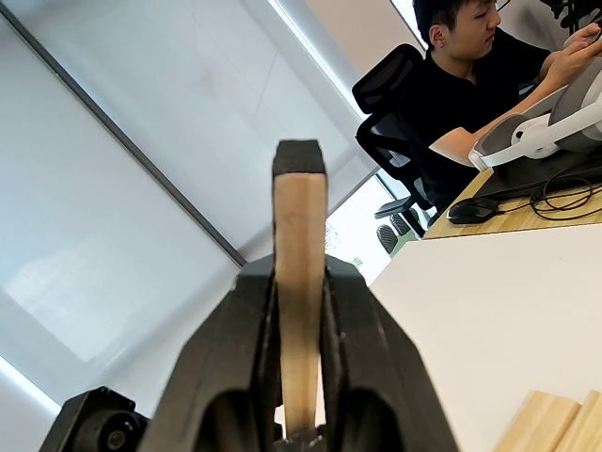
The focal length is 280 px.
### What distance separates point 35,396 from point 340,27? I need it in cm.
~215.1 cm

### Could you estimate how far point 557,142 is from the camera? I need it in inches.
Looks like 17.9 in.

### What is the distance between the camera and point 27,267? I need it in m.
It's roughly 1.179 m from the lens.

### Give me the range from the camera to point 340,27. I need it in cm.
It's roughly 139.5 cm from the lens.

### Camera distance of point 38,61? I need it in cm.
I'd say 121.6 cm.

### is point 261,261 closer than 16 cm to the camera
yes

